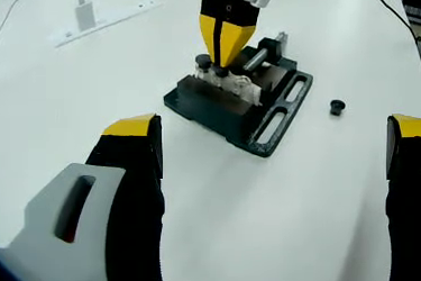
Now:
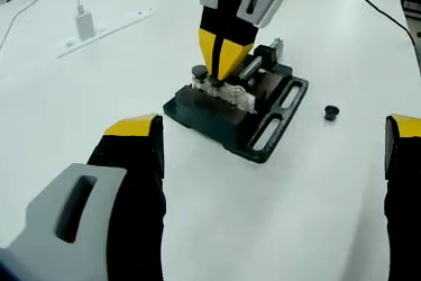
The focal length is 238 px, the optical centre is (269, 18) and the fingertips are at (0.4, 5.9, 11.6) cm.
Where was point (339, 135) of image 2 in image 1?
[345, 130]
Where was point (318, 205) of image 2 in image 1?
[324, 201]
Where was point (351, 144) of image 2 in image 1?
[356, 140]
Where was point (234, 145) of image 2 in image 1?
[237, 138]
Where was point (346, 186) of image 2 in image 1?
[352, 181]
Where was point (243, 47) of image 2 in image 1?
[242, 29]
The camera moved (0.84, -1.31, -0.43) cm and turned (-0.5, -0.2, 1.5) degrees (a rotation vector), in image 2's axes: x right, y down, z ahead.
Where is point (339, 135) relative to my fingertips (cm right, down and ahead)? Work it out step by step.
Same point in image 1: (345, 130)
Lens distortion: too large to triangulate
Depth by eye ~ 24.2 cm
Right of the camera ~ 8.1 cm
Down from the camera ~ 13.4 cm
From the fingertips = (right, down, depth) - fingertips = (8.1, 13.4, 24.2) - (0.4, 5.9, 11.6) = (7.7, 7.5, 12.6) cm
Between the fingers? no
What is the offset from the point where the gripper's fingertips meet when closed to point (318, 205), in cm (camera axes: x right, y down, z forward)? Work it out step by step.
Same point in image 1: (324, 201)
Lens distortion: too large to triangulate
Depth by eye ~ 15.9 cm
Right of the camera ~ 4.3 cm
Down from the camera ~ 16.5 cm
From the fingertips = (right, down, depth) - fingertips = (4.3, 16.5, 15.9) - (0.4, 5.9, 11.6) = (3.9, 10.6, 4.3) cm
Between the fingers? no
